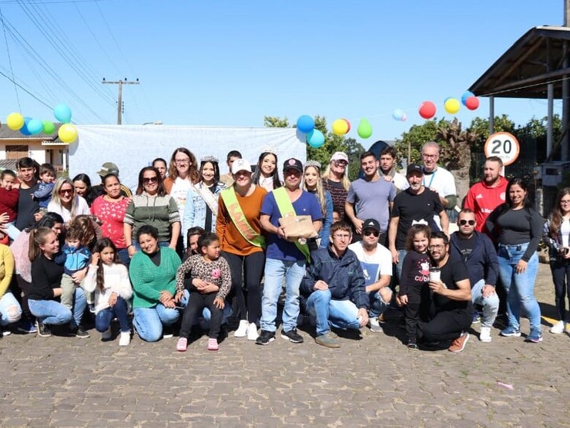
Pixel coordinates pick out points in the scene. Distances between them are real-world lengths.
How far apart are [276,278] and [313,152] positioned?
942 inches

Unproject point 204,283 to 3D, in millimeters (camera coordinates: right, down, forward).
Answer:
(-827, 712, 6054)

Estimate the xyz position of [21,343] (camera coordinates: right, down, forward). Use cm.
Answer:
(-278, 136, 607)

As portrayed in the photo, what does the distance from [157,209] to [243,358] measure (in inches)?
77.3

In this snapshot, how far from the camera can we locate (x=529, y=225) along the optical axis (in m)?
6.41

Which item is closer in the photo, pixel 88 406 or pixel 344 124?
pixel 88 406

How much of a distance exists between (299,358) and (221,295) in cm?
104

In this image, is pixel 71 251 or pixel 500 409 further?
pixel 71 251

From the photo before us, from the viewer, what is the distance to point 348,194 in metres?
7.10

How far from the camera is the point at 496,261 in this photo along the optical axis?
20.9ft

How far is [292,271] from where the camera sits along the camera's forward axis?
244 inches

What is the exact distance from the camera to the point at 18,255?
6508 mm

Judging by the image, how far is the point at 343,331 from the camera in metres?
6.68

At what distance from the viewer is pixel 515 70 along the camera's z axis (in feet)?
47.6

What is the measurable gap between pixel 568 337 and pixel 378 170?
274 cm

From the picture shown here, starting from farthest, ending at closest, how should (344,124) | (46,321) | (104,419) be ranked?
(344,124), (46,321), (104,419)

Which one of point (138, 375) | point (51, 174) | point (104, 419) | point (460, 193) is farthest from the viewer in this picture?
point (460, 193)

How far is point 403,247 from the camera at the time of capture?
6.87m

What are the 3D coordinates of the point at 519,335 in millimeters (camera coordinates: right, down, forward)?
(2514, 1309, 6584)

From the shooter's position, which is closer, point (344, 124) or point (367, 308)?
point (367, 308)

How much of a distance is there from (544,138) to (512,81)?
192 centimetres

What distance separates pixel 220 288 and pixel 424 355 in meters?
2.12

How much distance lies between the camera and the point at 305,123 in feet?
36.9
